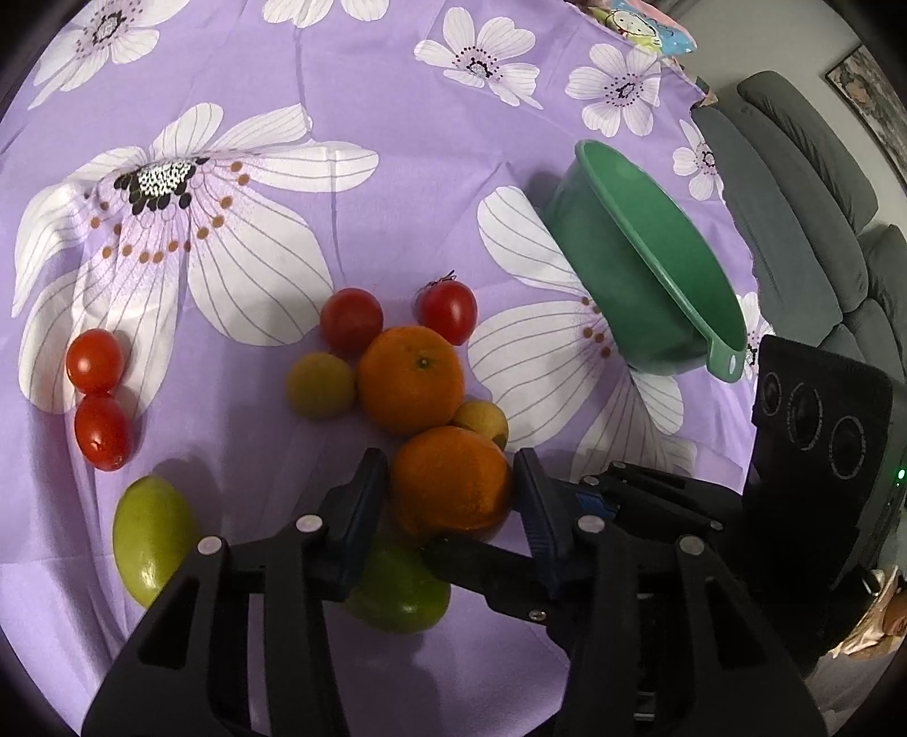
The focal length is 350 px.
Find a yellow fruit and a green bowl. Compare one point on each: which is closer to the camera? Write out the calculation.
Yellow fruit: pixel (319, 380), depth ≈ 11.7 cm
Green bowl: pixel (644, 262), depth ≈ 15.3 cm
Compare the depths: 11.7 < 15.3
Closer: yellow fruit
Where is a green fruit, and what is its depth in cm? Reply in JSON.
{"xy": [398, 597], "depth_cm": 9.0}
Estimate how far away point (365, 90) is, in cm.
23.8
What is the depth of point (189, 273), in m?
0.12
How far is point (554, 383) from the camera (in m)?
0.18
